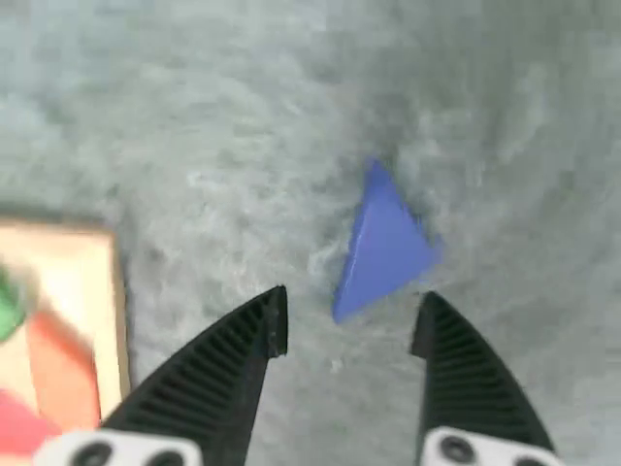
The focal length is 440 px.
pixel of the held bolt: Can't see any held bolt
3D distance between point 517,366 and point 297,330: 9.4 cm
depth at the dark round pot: Not in view
depth at the loose blue triangle: 16.4 cm
